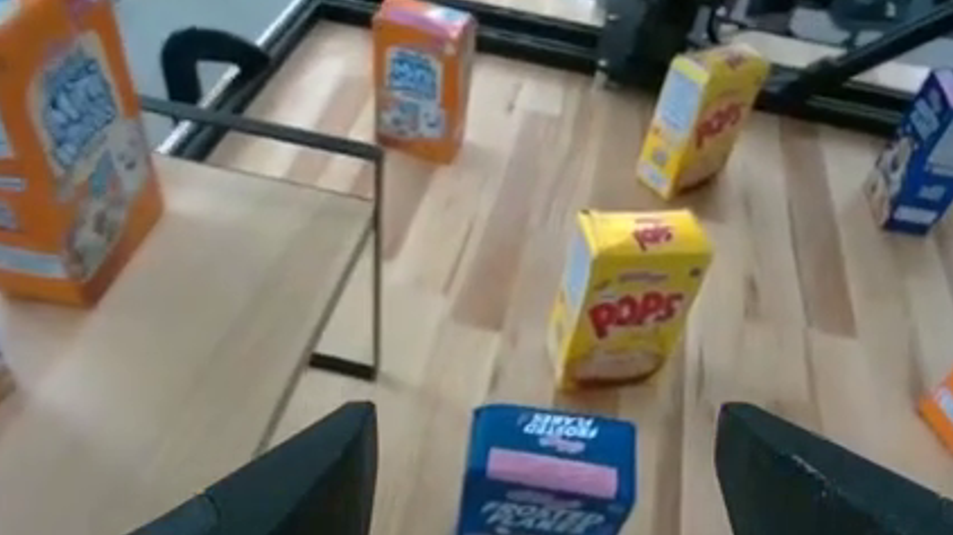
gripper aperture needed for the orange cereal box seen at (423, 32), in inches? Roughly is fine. 3
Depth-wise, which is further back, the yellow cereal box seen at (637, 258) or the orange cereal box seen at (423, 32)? orange cereal box
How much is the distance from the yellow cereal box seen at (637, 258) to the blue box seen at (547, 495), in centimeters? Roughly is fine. 16
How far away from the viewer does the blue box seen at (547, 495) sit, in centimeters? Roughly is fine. 31
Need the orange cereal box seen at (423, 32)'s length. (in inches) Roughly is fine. 5
